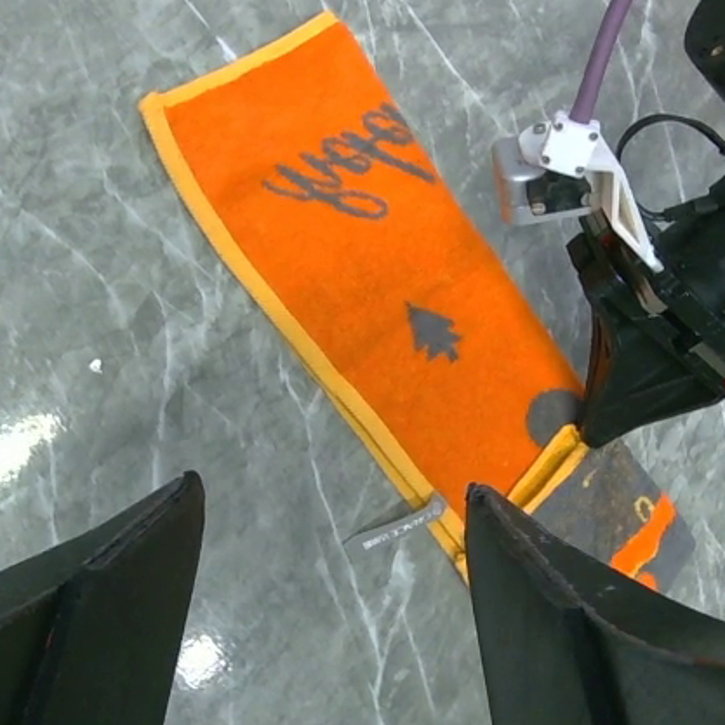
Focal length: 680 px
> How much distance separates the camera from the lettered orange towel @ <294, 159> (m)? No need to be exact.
approx. 0.34 meters
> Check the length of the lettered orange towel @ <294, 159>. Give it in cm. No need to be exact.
approx. 27 centimeters
